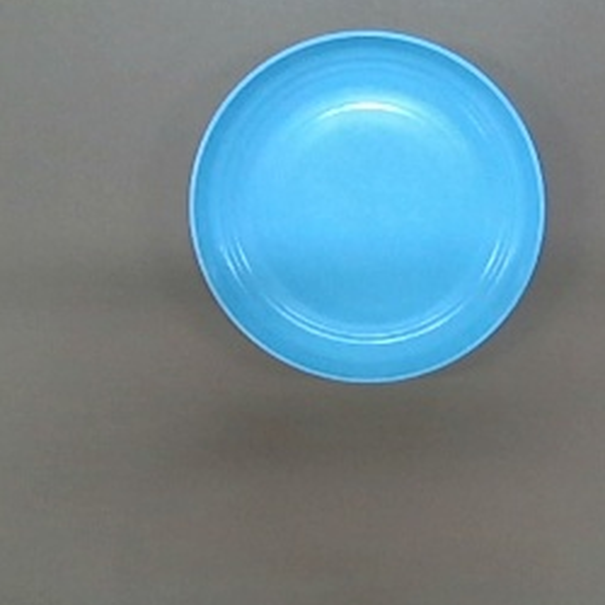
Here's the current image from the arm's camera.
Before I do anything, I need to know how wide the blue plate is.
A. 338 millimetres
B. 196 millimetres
B. 196 millimetres
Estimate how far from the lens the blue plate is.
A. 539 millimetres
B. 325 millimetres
A. 539 millimetres
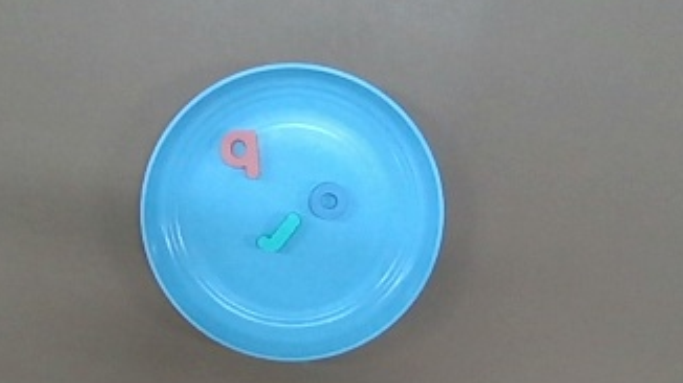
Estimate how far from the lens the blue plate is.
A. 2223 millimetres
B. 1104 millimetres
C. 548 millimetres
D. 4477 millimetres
C. 548 millimetres
